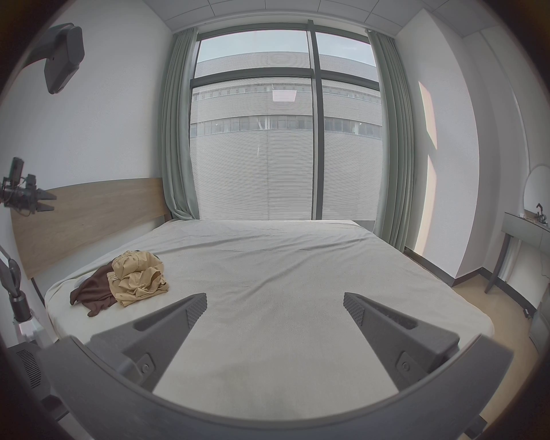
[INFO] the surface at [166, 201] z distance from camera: 1.33 metres.
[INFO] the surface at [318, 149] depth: 1.34 metres.
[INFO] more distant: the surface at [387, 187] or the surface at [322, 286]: The surface at [387, 187].
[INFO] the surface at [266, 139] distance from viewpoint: 1.44 metres.
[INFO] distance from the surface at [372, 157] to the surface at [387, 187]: 0.36 metres.
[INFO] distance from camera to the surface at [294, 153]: 1.47 metres.
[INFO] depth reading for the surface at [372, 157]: 1.34 metres.
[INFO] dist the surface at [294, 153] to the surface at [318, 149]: 0.26 metres.
